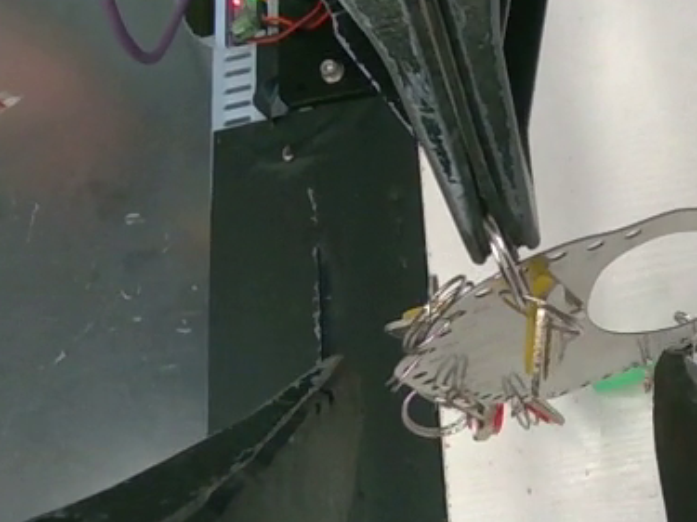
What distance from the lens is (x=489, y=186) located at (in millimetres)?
151

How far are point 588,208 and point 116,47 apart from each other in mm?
332

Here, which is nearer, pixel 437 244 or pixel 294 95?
pixel 437 244

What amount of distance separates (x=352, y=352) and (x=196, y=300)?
101 mm

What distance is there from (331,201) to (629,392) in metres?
0.197

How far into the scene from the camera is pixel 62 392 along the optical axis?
49.3 cm

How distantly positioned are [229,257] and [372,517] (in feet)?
0.555

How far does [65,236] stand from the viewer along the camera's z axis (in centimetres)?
52.7

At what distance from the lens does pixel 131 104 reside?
542 mm

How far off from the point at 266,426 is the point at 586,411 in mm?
299

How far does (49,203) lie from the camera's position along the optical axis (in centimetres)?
54.0

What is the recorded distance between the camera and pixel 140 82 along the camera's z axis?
1.788 feet

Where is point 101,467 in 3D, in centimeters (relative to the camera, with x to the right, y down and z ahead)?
(-13.0, 11.3, 46.8)

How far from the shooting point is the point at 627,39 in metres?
0.428

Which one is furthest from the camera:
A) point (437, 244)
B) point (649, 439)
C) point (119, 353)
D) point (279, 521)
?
point (119, 353)

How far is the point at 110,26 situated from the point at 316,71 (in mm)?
161

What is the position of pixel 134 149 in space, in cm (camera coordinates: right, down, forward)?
(-12.7, -6.8, 52.9)

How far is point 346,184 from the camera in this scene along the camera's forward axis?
0.465m

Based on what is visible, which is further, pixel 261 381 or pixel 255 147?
pixel 255 147

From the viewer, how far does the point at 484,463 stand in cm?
38.7

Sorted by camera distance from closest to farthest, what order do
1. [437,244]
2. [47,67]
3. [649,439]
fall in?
[649,439]
[437,244]
[47,67]

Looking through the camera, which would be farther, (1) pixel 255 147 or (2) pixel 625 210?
(1) pixel 255 147

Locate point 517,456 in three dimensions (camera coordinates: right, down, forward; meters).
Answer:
(0.083, 0.095, 0.382)
